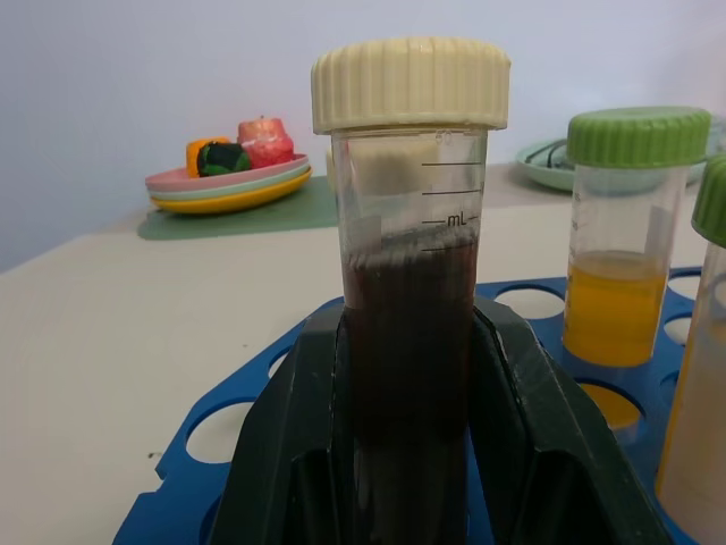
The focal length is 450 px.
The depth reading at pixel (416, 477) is eight centimetres.
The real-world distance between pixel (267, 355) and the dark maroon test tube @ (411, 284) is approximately ten centimetres.
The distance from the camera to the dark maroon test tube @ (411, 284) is seven centimetres.
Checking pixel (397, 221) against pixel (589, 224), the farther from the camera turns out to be pixel (589, 224).
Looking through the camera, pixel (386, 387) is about eight centimetres away.
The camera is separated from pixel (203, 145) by fifty-three centimetres.
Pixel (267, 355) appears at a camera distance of sixteen centimetres.
